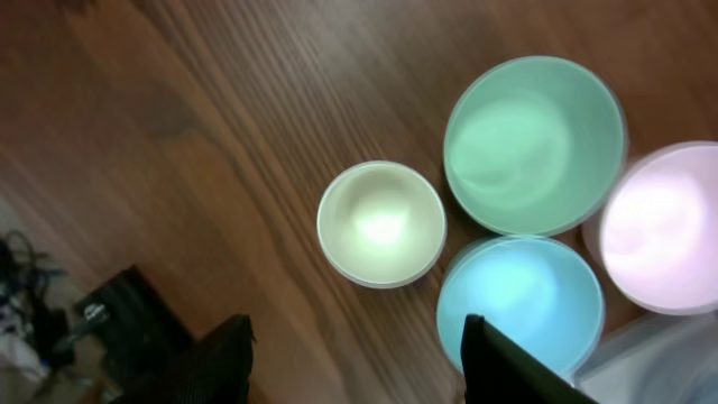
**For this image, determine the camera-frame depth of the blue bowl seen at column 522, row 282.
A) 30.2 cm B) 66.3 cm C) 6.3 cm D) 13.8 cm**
A

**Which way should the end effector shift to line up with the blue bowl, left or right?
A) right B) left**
A

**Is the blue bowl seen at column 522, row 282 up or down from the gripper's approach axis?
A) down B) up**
A

